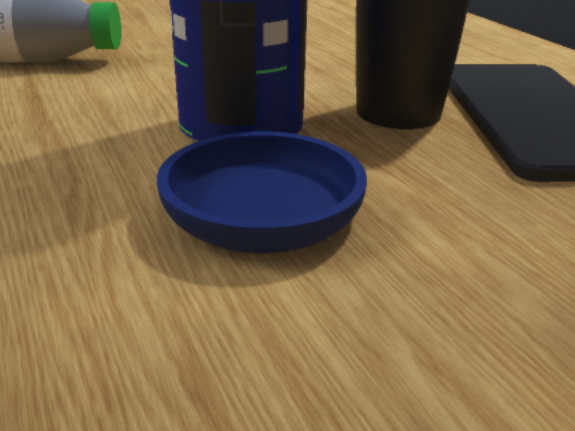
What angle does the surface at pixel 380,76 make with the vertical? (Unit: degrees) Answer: 5
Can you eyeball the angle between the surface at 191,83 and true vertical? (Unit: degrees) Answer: 0
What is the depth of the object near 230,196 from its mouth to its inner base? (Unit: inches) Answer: 0.5
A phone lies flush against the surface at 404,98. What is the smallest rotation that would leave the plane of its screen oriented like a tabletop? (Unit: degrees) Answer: 85
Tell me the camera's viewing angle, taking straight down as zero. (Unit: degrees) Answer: 59
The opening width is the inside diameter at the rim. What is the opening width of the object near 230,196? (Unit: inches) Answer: 3.1
